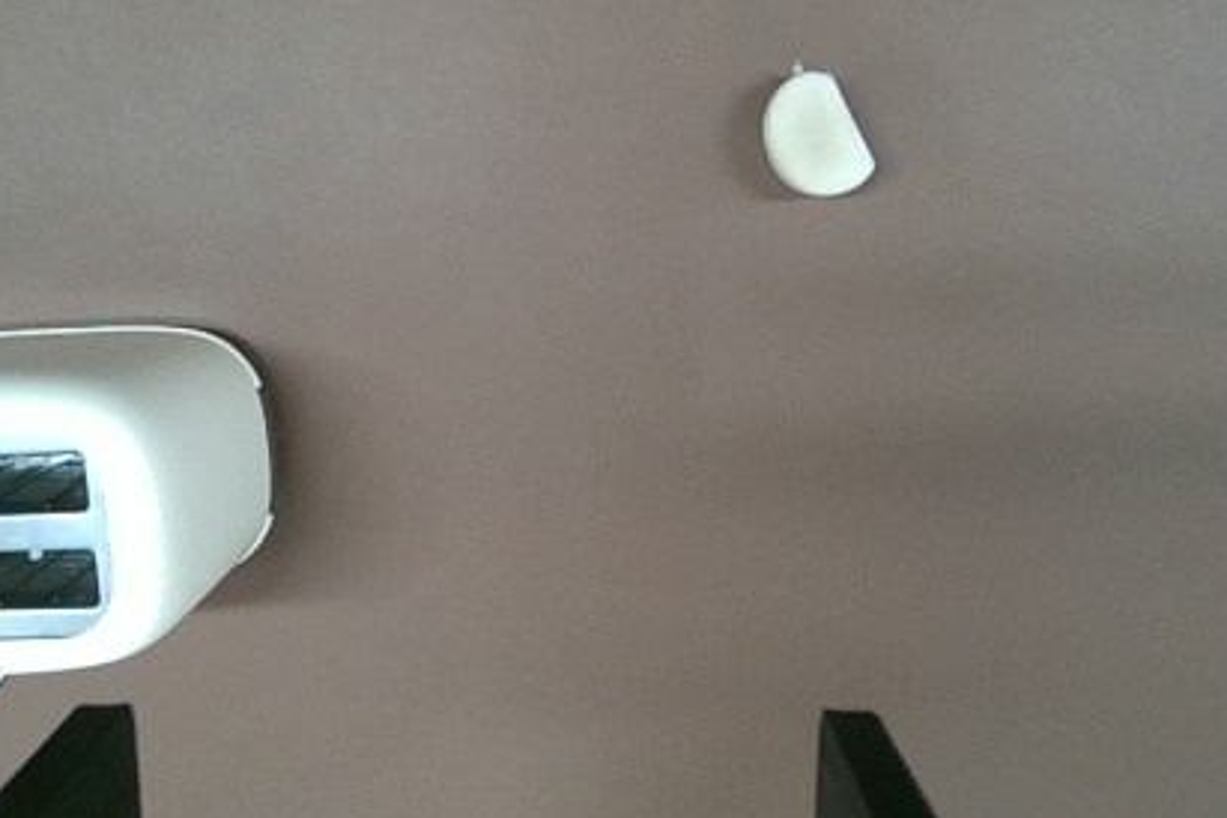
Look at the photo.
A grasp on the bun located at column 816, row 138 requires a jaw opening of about 5 cm.
